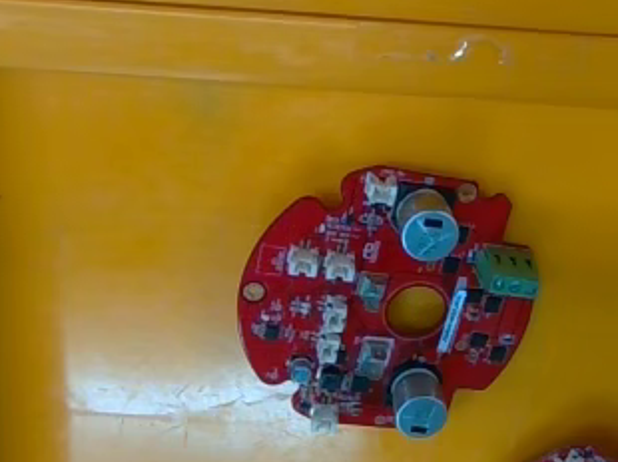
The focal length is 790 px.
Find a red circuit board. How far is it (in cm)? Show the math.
Position in the image: (343, 345)
Edge pixels: (240, 325), (475, 276)
Size in the image = sqrt((475 - 240)^2 + (325 - 276)^2) = 240 px
Actual size ≈ 7.3 cm
Distance = focal length * actual size / size in the image = 790 * 7.3 / 240 = 24.0 cm
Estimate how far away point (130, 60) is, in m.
0.16
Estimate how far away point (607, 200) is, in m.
0.24
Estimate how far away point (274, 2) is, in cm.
15.8
